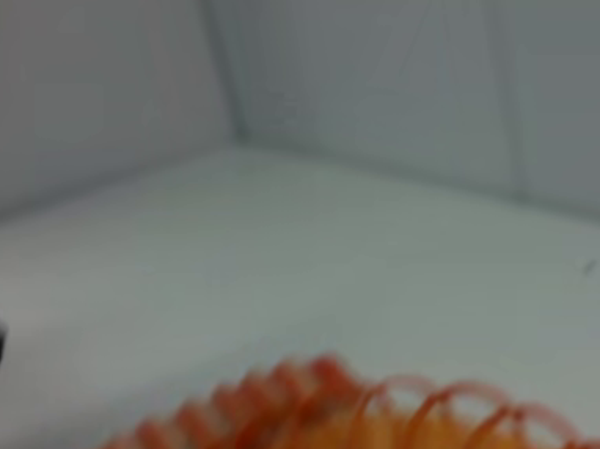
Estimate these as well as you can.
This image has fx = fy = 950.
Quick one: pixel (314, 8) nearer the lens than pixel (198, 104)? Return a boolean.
true
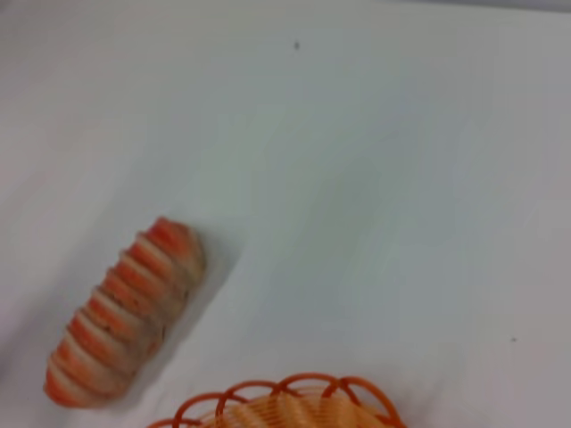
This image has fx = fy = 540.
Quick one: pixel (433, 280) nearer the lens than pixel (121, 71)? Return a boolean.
true
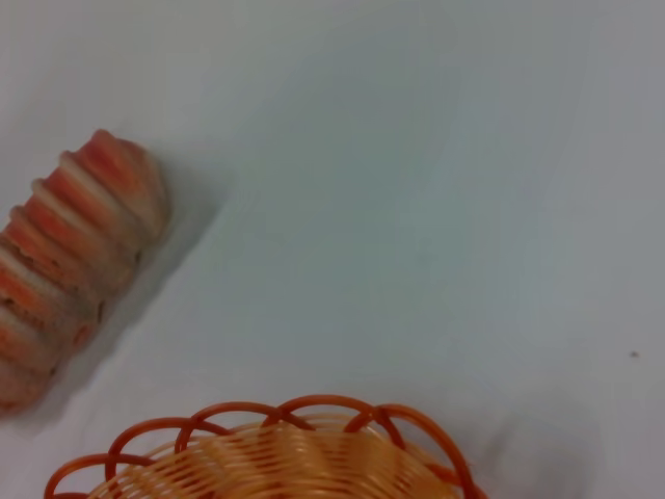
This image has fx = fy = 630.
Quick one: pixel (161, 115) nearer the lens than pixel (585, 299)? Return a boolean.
false
